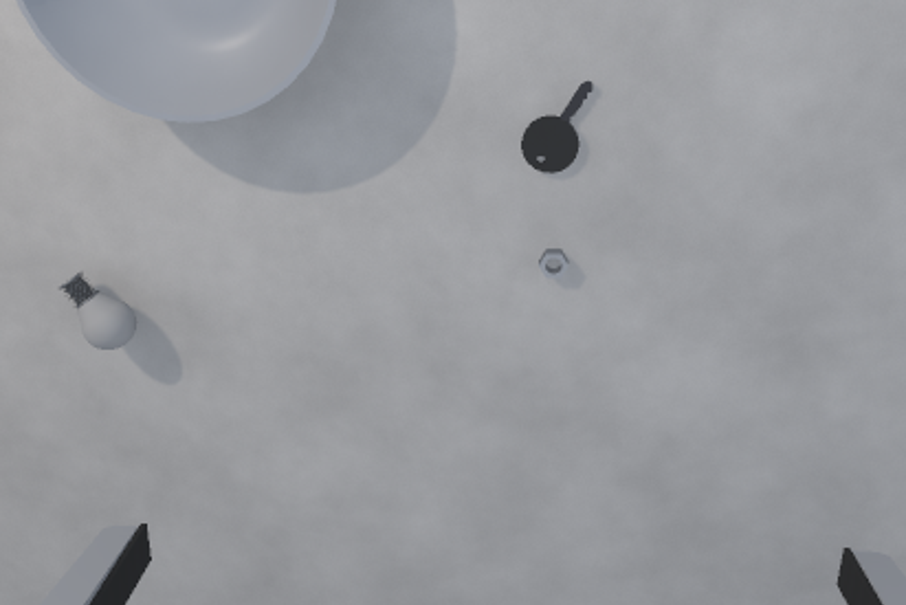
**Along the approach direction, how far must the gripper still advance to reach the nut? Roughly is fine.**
27 cm

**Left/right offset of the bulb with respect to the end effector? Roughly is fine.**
left 20 cm

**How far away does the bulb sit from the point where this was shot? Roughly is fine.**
42 cm

